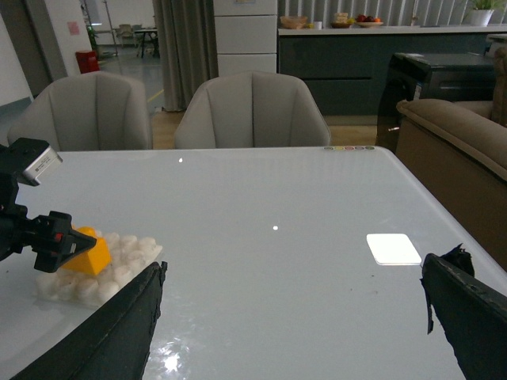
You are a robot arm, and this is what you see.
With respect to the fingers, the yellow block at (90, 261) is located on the left.
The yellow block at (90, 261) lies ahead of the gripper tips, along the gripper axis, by 9 inches.
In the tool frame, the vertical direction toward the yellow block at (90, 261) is down.
